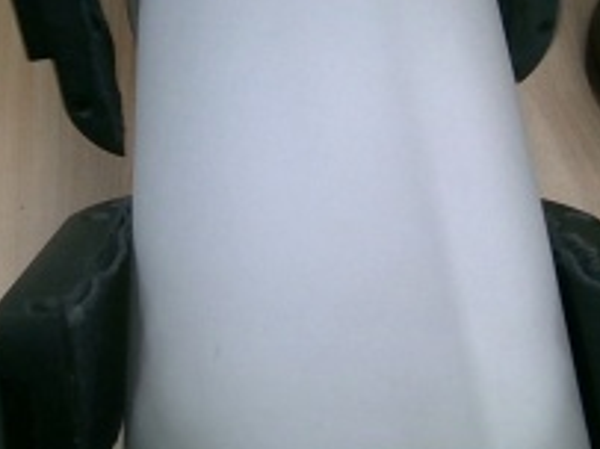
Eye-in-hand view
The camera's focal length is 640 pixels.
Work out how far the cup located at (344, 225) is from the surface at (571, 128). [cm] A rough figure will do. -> 17
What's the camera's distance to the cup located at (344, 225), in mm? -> 66
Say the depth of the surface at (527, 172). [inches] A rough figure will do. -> 3
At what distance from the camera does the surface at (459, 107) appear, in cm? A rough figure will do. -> 8
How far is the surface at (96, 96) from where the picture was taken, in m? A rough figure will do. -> 0.12
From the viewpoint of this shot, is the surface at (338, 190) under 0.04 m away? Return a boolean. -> false
